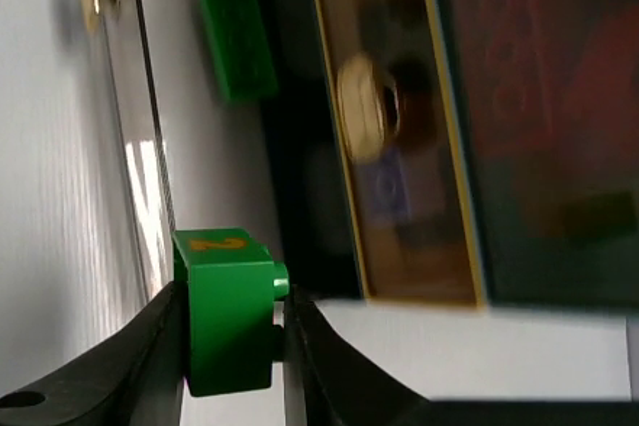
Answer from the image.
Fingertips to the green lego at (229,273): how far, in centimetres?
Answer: About 2 centimetres
